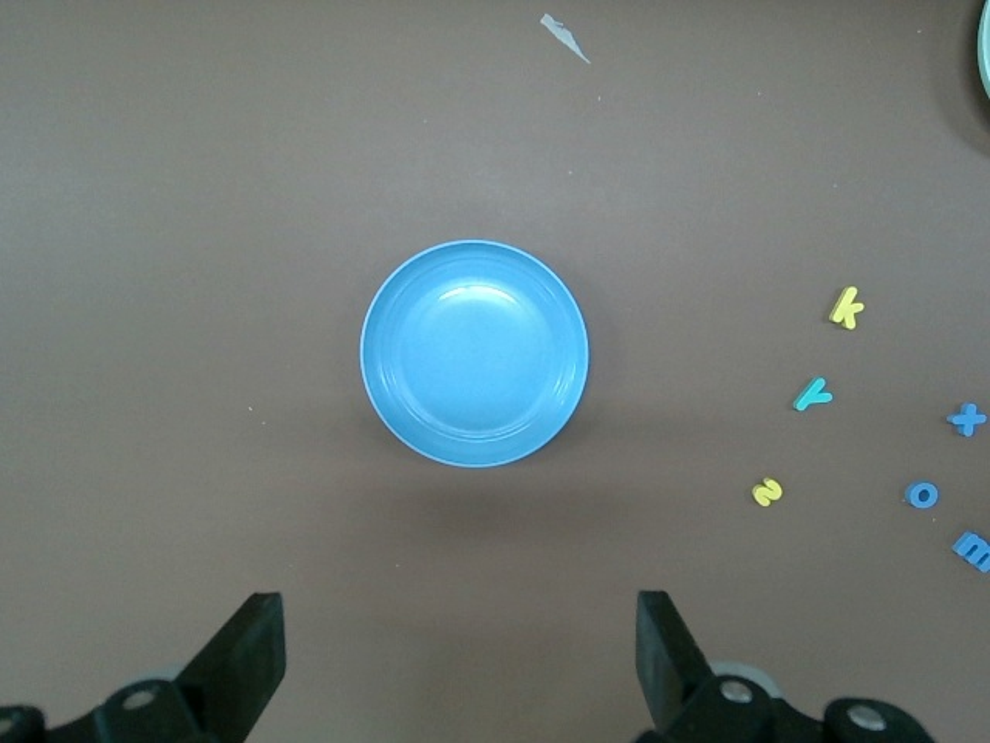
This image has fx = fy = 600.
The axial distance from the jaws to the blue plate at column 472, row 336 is 380 mm.
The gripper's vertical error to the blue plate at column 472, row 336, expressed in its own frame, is 66 mm up.
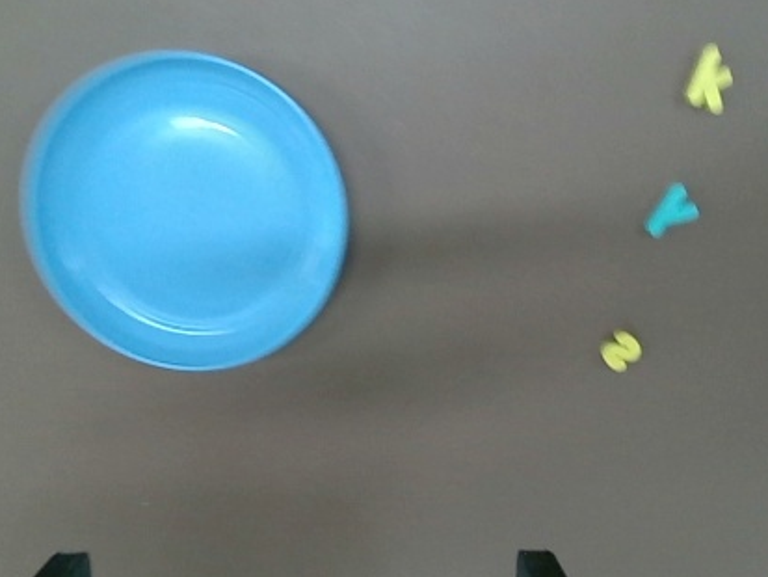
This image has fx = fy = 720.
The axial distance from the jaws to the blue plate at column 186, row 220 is 308 mm.
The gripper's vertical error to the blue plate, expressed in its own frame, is 83 mm up.
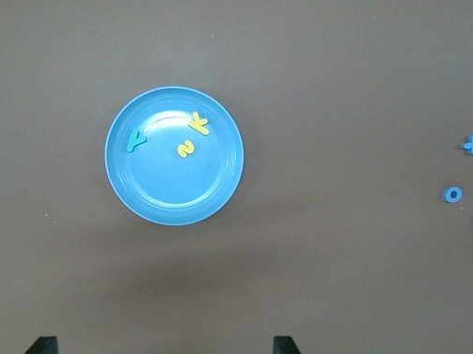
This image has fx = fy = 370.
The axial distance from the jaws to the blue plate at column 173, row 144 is 384 mm.
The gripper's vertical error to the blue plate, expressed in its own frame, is 121 mm up.
